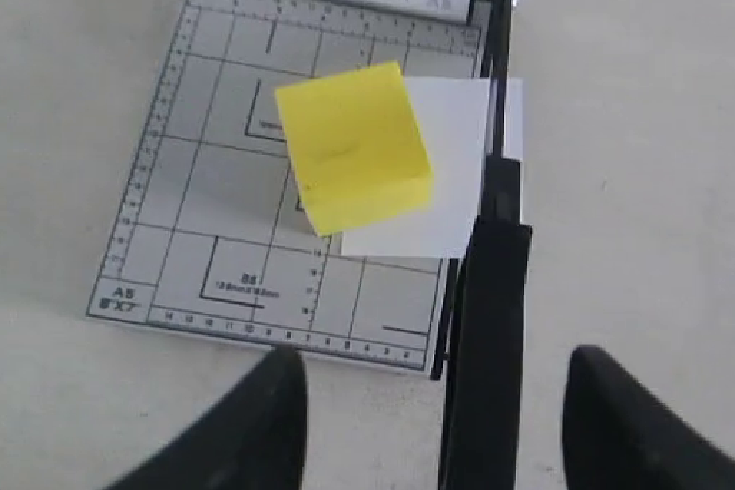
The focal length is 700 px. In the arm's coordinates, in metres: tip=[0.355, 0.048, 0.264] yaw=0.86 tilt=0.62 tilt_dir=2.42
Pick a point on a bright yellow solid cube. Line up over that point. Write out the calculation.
Bright yellow solid cube: at (358, 152)
Where the gripper would land: (422, 396)
Error right in the image ≈ -0.032 m
Error up in the image ≈ 0.107 m
Image right, in the arm's axes = (cos(yaw), sin(yaw)) = (cos(0.86), sin(0.86)) = (0.652, 0.758)
Image up, in the arm's axes = (-sin(yaw), cos(yaw)) = (-0.758, 0.652)
Move = error right * image right + error up * image up = -0.032 * (0.652, 0.758) + 0.107 * (-0.758, 0.652) = (-0.102, 0.046) m
Goal = tip + move = (0.355, 0.048) + (-0.102, 0.046) = (0.253, 0.094) m
Length of the move = sqrt((-0.102)^2 + 0.046^2) = 0.112 m
Lined up to begin with (within 0.02 m)? 0.112 >= 0.02, so no
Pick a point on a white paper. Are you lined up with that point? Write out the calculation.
White paper: at (450, 105)
Where the gripper would land: (422, 396)
Error right in the image ≈ 0.012 m
Error up in the image ≈ 0.157 m
Image right, in the arm's axes = (cos(yaw), sin(yaw)) = (cos(0.86), sin(0.86)) = (0.652, 0.758)
Image up, in the arm's axes = (-sin(yaw), cos(yaw)) = (-0.758, 0.652)
Move = error right * image right + error up * image up = 0.012 * (0.652, 0.758) + 0.157 * (-0.758, 0.652) = (-0.111, 0.111) m
Goal = tip + move = (0.355, 0.048) + (-0.111, 0.111) = (0.244, 0.159) m
Length of the move = sqrt((-0.111)^2 + 0.111^2) = 0.157 m
Lined up (within 0.02 m)? 0.157 >= 0.02, so no
